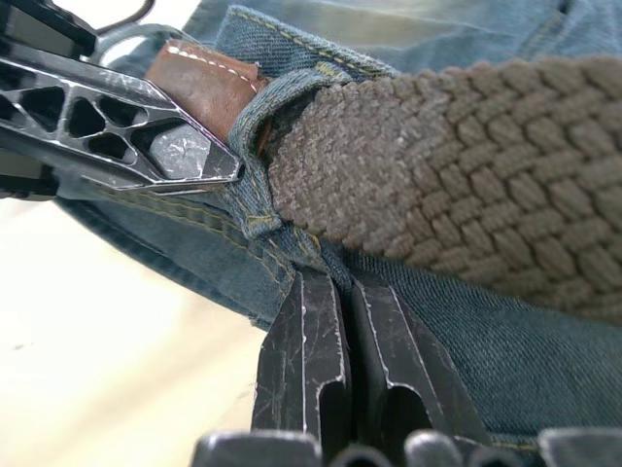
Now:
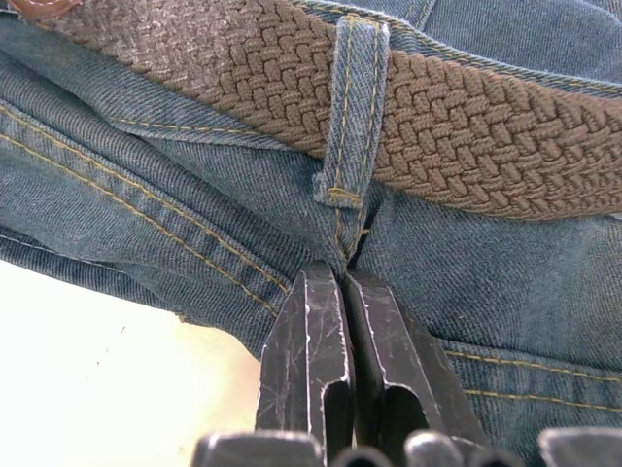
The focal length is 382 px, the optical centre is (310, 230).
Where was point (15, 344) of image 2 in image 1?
[172, 351]
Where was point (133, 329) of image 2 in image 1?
hidden
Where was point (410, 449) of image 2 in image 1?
on the gripper
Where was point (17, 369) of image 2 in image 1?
[174, 372]
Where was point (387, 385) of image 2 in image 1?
on the gripper
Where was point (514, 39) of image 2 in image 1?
out of view
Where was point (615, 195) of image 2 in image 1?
out of view
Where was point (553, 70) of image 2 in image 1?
out of view
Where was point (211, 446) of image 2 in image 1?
on the gripper
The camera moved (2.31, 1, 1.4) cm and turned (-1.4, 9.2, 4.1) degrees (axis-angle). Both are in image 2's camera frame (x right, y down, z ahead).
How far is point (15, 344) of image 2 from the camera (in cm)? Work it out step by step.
Same point in image 1: (172, 351)
Lens distortion: small
Corrected for the turn = (172, 351) rotated by (1.4, -9.2, -4.1) degrees = (109, 362)
Shift in x = 109 - 15 = 94 px
Pixels from centre = 109 - 310 = -201 px
Depth = (focal length * move right - pixels from centre * move ahead) / shift = (382 * 2.31 - (-201) * 1.4) / 94 = (882.42 - (-281.4)) / 94 = 1163.82 / 94 = 12.4 cm
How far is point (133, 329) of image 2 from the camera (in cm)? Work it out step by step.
Same point in image 1: hidden, so can't triangulate
Depth by eye ≈ 11.7 cm
